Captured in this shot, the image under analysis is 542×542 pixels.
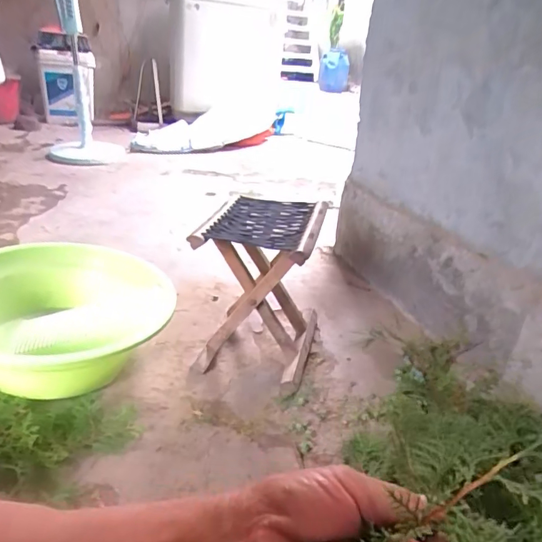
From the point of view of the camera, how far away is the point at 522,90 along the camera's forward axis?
899 millimetres

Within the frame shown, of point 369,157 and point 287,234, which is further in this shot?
point 369,157

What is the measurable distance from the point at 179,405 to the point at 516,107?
2.929 feet

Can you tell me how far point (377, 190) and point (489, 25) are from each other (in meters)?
0.51

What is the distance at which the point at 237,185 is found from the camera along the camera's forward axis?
2.35 metres

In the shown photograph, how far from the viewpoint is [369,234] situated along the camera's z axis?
53.14 inches

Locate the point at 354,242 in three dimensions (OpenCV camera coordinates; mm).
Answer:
(256, -86, 1432)

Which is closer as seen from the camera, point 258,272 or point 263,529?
point 263,529

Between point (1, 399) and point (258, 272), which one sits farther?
point (258, 272)

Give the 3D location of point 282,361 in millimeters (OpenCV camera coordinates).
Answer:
(26, 208, 1066)

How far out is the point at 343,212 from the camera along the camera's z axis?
1522 millimetres

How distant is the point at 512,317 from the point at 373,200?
567 millimetres

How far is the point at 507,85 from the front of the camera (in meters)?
0.92

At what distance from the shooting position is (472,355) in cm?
104.4

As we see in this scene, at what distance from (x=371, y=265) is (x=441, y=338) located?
0.33 meters

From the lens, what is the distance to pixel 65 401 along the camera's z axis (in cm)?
91.4

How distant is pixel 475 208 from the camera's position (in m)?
1.09

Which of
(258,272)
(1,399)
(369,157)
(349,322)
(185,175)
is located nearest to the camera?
(1,399)

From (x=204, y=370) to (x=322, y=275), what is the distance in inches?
24.74

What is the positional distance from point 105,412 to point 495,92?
1.01 m

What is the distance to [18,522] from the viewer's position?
0.23 metres

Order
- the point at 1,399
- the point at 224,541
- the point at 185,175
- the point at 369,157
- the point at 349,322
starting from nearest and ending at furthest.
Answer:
the point at 224,541 → the point at 1,399 → the point at 349,322 → the point at 369,157 → the point at 185,175

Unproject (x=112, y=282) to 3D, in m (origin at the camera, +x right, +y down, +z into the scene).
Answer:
(-0.400, 0.028, 1.169)
